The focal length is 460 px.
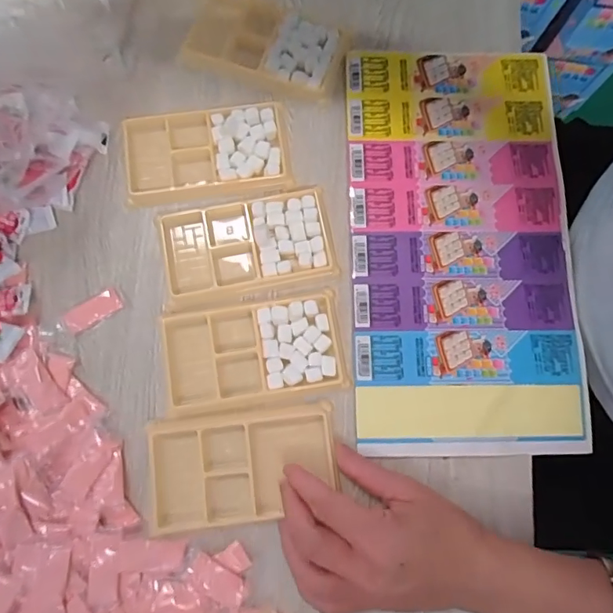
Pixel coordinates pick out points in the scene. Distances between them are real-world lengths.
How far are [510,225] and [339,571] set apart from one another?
0.284 meters

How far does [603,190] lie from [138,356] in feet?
1.291

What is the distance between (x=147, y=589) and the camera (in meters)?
0.310

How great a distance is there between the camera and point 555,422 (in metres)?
0.339

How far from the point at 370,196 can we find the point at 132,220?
0.194 metres

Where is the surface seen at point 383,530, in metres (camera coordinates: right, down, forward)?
(0.046, 0.132, 0.270)

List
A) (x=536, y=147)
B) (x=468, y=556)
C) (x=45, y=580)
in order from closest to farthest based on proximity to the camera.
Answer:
(x=468, y=556) < (x=45, y=580) < (x=536, y=147)

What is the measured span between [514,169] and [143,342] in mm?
331

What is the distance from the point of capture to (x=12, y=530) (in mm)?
305

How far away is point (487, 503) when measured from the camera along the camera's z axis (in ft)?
1.064

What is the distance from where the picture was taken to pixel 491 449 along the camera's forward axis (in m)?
0.332

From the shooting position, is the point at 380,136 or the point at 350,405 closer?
the point at 350,405

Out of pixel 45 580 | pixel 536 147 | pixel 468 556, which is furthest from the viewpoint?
pixel 536 147

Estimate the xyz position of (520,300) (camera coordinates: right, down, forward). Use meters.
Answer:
(0.168, -0.005, 0.357)

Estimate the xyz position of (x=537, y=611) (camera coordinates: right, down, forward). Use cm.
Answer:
(13.6, 17.9, 26.9)

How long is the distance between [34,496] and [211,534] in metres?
0.122

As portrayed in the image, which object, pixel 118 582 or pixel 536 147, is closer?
pixel 118 582

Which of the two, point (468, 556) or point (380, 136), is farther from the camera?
point (380, 136)

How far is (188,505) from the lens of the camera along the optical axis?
32.3 cm

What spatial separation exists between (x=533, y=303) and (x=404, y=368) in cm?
11.6

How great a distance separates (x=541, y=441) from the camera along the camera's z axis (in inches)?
13.24

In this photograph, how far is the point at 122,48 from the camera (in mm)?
383

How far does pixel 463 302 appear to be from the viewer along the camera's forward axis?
0.354 meters
